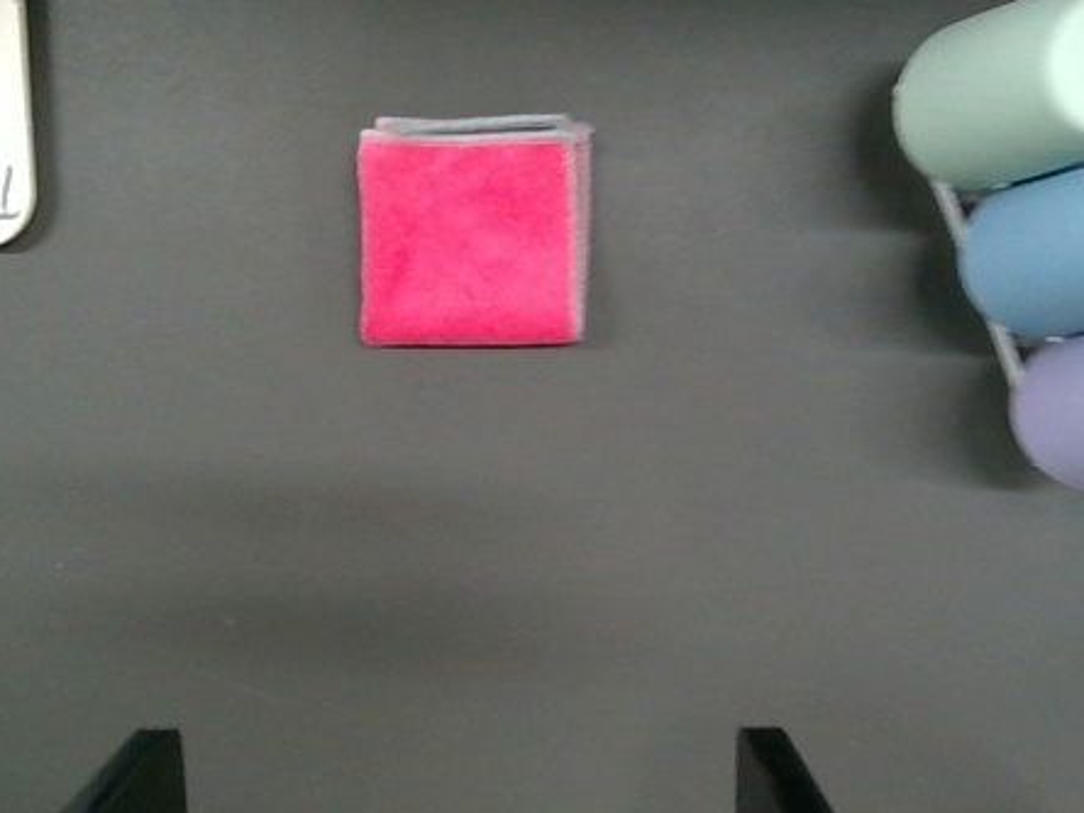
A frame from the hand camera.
**Question:** the pink cloth, width
**Answer:** 0.120 meters

**Question:** depth from camera for the pink cloth
**Answer:** 0.501 meters

